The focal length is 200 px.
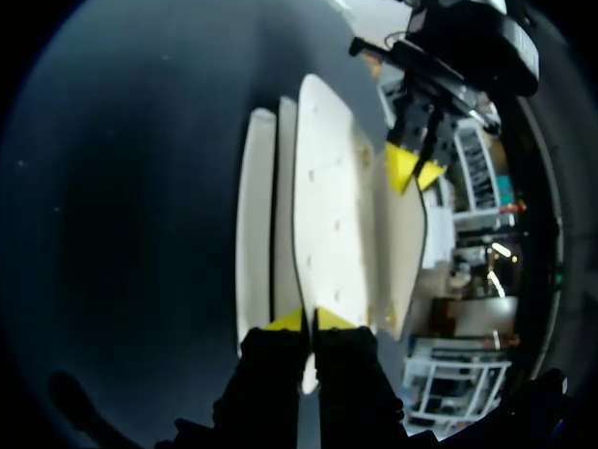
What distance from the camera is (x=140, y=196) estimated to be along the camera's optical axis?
92 mm

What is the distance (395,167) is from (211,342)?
0.181 m

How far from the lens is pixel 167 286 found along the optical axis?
9.8cm

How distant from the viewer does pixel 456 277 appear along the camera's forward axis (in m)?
2.924

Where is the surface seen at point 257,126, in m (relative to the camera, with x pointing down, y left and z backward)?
(-0.079, 0.034, -0.151)

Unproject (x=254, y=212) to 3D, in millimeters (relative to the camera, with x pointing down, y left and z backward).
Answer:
(-8, 32, -142)

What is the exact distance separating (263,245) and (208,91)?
131 millimetres

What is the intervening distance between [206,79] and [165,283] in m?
0.154

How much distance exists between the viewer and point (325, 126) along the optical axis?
0.442 ft

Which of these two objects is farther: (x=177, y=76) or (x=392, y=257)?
(x=392, y=257)

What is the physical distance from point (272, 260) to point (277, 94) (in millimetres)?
163

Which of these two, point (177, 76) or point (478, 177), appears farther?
point (478, 177)

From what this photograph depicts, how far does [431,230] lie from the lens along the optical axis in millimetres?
1348

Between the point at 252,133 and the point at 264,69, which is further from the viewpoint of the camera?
the point at 264,69

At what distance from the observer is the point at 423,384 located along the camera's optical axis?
214.2 cm

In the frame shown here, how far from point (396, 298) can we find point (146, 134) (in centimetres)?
22.0

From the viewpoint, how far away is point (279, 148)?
159 millimetres

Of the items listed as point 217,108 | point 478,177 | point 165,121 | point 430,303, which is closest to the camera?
point 165,121

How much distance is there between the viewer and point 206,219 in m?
0.122

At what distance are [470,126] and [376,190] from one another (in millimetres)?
2931

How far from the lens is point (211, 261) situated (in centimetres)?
12.1

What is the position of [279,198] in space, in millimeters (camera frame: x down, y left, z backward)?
(-19, 15, -151)

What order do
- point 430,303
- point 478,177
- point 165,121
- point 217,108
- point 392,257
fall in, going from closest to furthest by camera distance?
1. point 165,121
2. point 217,108
3. point 392,257
4. point 478,177
5. point 430,303
